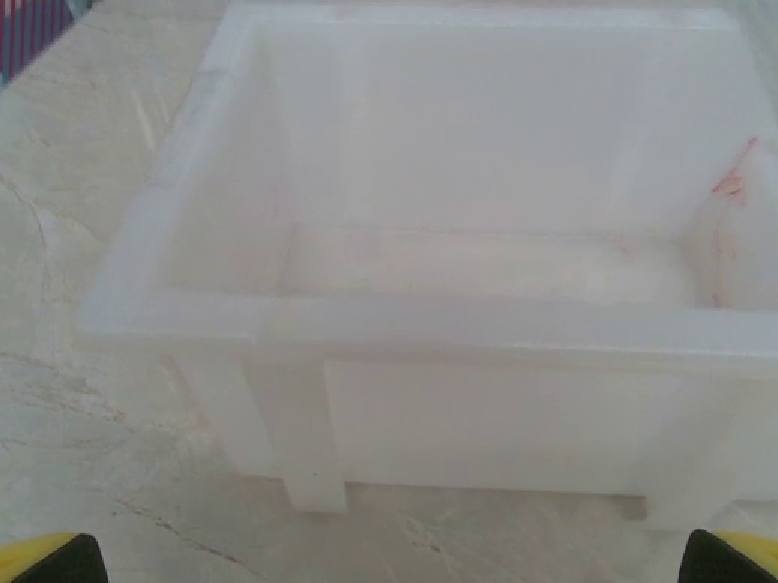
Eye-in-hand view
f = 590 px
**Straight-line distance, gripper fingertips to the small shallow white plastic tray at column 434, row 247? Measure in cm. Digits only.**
14.6

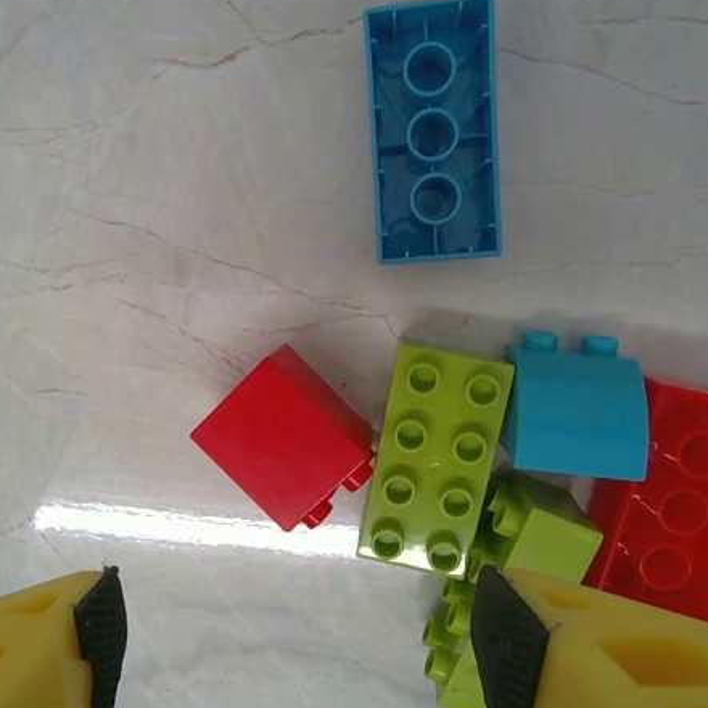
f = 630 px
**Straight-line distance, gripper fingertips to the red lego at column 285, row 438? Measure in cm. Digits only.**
7.7

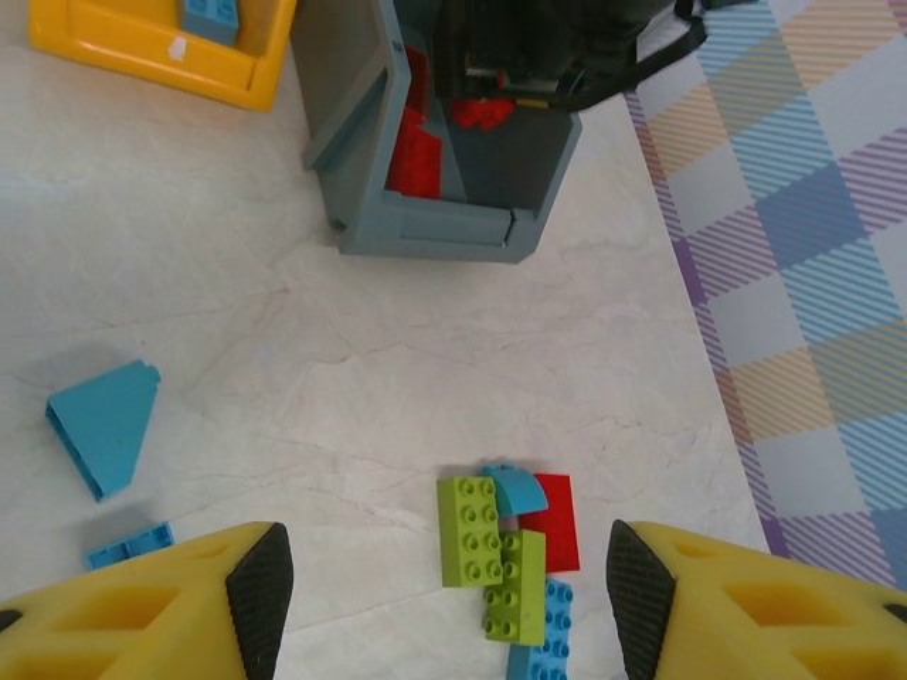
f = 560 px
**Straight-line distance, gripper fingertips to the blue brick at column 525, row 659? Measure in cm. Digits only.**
28.9

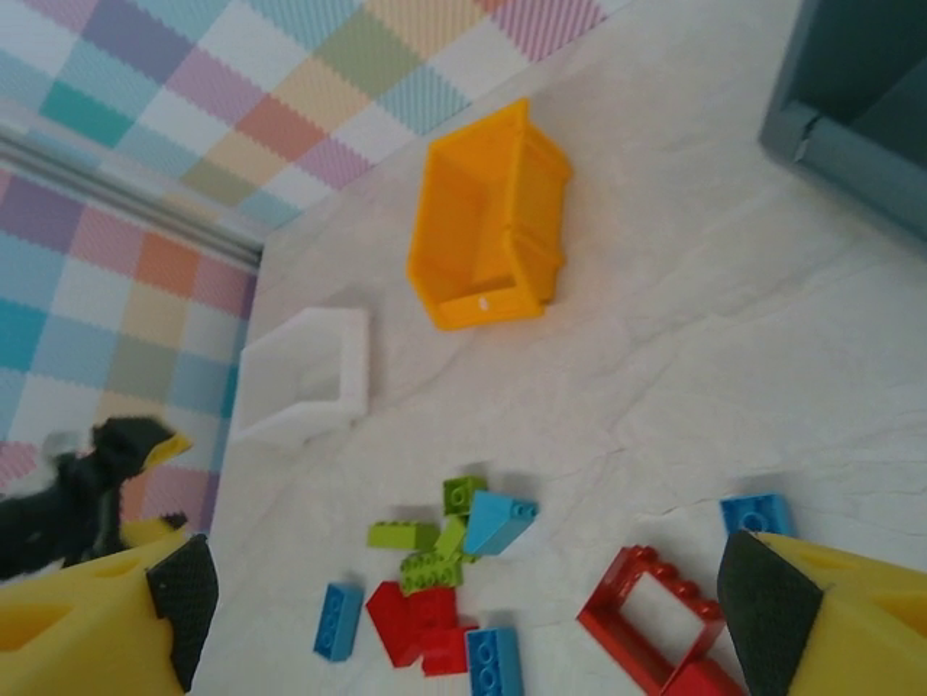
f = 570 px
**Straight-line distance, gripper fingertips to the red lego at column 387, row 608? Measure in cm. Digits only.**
44.5

